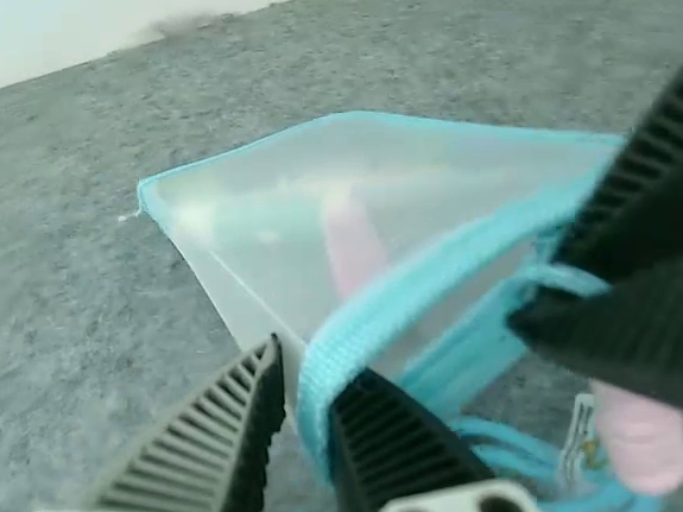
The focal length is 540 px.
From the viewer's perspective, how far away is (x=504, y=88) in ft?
0.99

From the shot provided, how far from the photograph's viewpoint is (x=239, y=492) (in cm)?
8.4

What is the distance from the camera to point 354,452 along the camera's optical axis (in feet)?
0.29

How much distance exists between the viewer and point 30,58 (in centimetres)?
35.2

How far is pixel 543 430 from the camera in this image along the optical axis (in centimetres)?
18.4

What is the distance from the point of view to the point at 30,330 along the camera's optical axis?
0.741 feet

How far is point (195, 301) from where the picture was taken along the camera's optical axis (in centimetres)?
23.2

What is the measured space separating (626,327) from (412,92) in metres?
0.25

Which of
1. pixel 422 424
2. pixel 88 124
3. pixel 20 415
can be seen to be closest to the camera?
pixel 422 424

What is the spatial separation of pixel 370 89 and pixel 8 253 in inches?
8.22

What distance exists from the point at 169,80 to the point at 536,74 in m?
0.22

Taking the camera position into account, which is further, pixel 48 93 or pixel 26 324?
pixel 48 93

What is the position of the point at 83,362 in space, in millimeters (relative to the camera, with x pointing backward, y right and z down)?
(-215, -103, 43)

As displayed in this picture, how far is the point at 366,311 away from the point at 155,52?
1.023 feet

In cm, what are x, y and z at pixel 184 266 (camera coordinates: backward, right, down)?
(-24.4, -7.1, 0.5)

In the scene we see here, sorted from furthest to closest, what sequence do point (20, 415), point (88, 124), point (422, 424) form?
point (88, 124) > point (20, 415) > point (422, 424)

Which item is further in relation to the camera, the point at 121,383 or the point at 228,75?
the point at 228,75

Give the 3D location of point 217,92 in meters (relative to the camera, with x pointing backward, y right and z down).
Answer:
(-0.329, -0.075, -0.100)

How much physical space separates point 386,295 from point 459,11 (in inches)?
11.92

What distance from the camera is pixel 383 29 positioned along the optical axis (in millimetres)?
354

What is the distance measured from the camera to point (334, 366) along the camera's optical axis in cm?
10.2

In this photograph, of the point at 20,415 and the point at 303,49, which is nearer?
the point at 20,415

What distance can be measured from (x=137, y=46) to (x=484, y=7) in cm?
22.9
